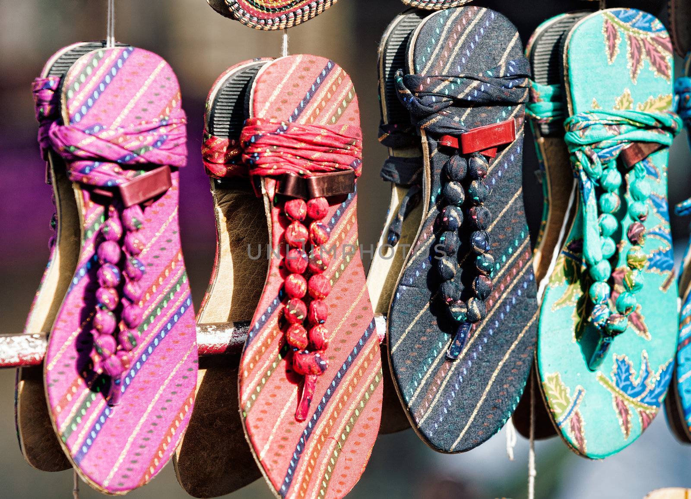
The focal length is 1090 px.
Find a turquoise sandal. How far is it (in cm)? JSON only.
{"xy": [613, 237], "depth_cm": 64.1}
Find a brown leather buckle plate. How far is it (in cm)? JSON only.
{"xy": [142, 187], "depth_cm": 53.2}
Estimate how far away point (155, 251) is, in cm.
54.8
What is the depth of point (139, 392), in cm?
54.4
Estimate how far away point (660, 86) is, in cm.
65.2
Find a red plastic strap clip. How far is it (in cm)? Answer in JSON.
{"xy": [482, 139], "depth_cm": 59.5}
